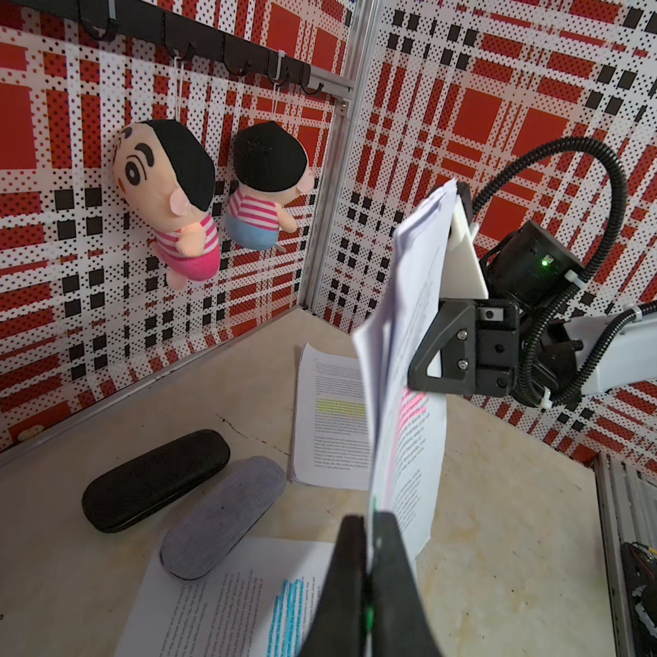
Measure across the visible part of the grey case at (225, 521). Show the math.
Real size: about 5.9 cm
Opposite edges: (203, 499), (241, 537)
Size in pixels = sqrt((241 - 203)^2 + (537 - 499)^2) = 54 px
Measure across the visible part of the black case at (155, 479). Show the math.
Real size: about 6.4 cm
Opposite edges: (142, 454), (169, 503)
Size in pixels = sqrt((169 - 142)^2 + (503 - 454)^2) = 56 px
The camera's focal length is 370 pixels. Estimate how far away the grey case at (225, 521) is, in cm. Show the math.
Distance from the camera = focal length * real size / size in pixels = 370 * 5.9 / 54 = 40.4 cm
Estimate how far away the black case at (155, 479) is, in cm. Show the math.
Distance from the camera = focal length * real size / size in pixels = 370 * 6.4 / 56 = 42.3 cm
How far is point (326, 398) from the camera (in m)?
0.67
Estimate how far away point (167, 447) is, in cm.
46.3
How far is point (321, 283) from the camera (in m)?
0.94
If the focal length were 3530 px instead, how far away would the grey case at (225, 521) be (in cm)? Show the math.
Distance from the camera = focal length * real size / size in pixels = 3530 * 5.9 / 54 = 385.7 cm
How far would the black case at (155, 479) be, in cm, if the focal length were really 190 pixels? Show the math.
Distance from the camera = focal length * real size / size in pixels = 190 * 6.4 / 56 = 21.7 cm
